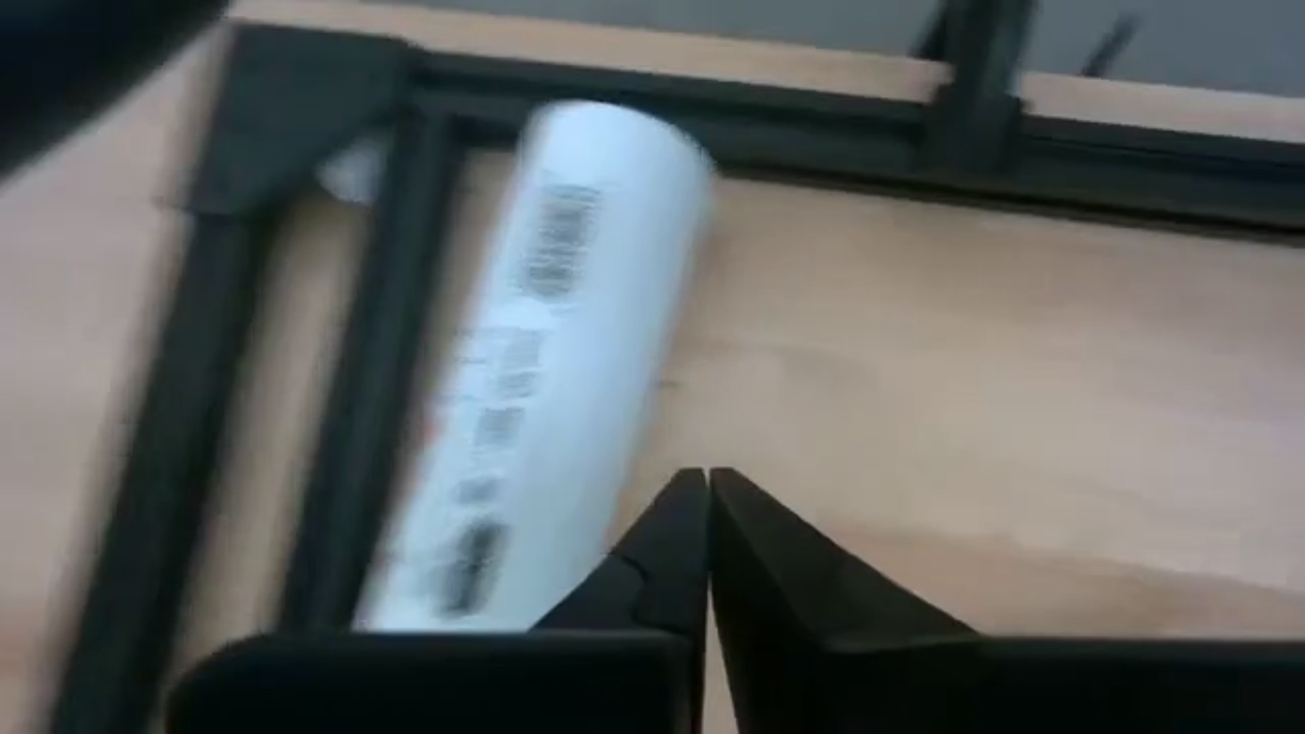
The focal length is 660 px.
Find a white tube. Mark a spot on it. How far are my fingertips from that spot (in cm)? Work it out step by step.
Where the fingertips would meet: pixel (717, 488), depth ~ 11.0 cm
White tube: pixel (545, 396), depth ~ 14.1 cm
Forward = object depth - fingertip depth = 14.1 - 11.0 = 3.1 cm
Right of the fingertips ~ -3.4 cm
Down from the fingertips ~ -1.4 cm
Distance = sqrt(forward**2 + right**2 + down**2) = sqrt(3.1**2 + (-3.4)**2 + (-1.4)**2) = 4.8 cm
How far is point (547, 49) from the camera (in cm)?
19.1
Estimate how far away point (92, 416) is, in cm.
18.7
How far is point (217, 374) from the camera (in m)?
0.181
